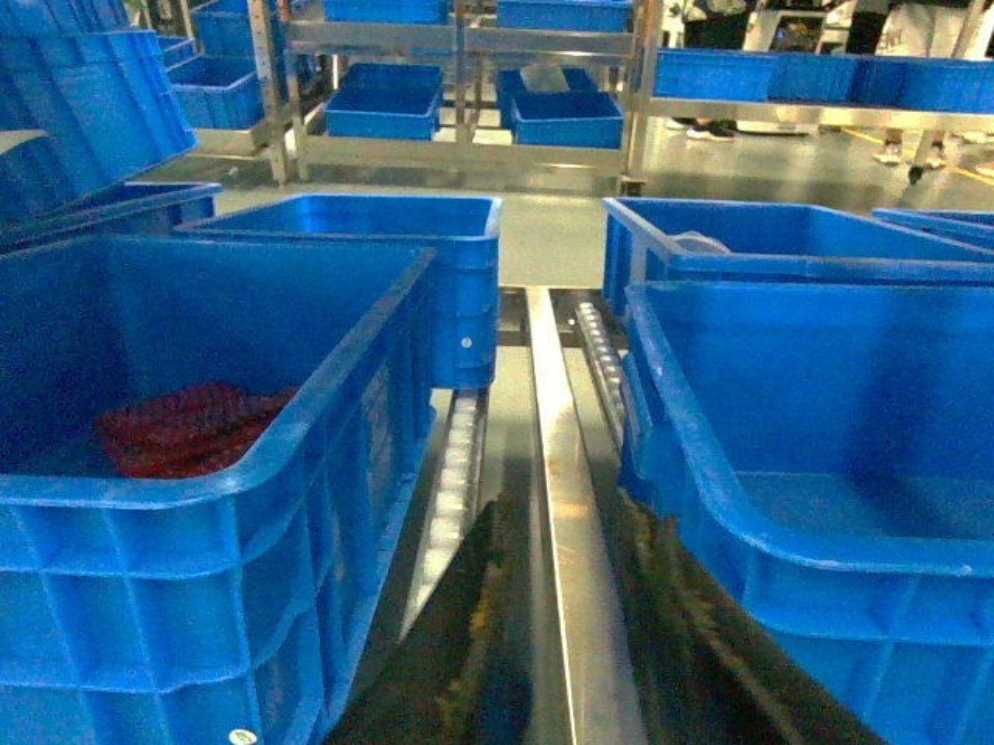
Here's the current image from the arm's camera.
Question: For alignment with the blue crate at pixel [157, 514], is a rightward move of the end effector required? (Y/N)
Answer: N

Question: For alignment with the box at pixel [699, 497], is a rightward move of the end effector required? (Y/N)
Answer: Y

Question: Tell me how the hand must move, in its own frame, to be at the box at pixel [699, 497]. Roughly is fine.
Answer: 6cm to the right, 7cm down, 9cm forward

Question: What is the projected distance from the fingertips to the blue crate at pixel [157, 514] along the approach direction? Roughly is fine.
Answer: 6cm

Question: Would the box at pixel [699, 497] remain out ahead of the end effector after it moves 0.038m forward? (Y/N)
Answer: Y

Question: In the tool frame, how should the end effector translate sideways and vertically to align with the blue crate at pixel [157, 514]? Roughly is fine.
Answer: 11cm to the left, 5cm down

